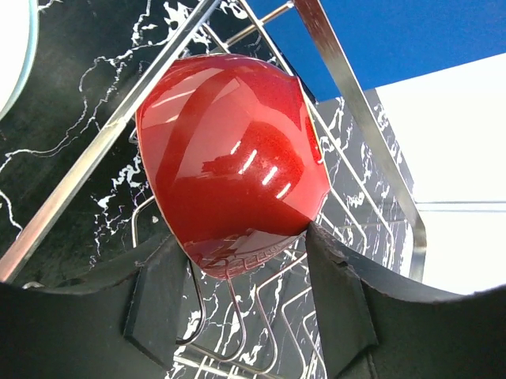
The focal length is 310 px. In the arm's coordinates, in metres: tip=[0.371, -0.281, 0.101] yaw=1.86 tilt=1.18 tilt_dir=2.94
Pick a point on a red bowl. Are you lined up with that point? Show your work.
Red bowl: pixel (232, 159)
Where the gripper would land if lowered straight down: (148, 226)
Offset right in the image: about -0.038 m (measured parallel to the ground, though from here the point appears right of the landing spot)
Offset up in the image: about 0.027 m
Image right, in the arm's axes = (cos(yaw), sin(yaw)) = (cos(1.86), sin(1.86)) = (-0.285, 0.958)
Image up, in the arm's axes = (-sin(yaw), cos(yaw)) = (-0.958, -0.285)
Move = offset right * image right + offset up * image up = -0.038 * (-0.285, 0.958) + 0.027 * (-0.958, -0.285) = (-0.015, -0.044) m
Goal = tip + move = (0.371, -0.281) + (-0.015, -0.044) = (0.356, -0.325) m
Distance to move = sqrt((-0.015)^2 + (-0.044)^2) = 0.046 m
Lined up (within 0.02 m)? 0.046 >= 0.02, so no
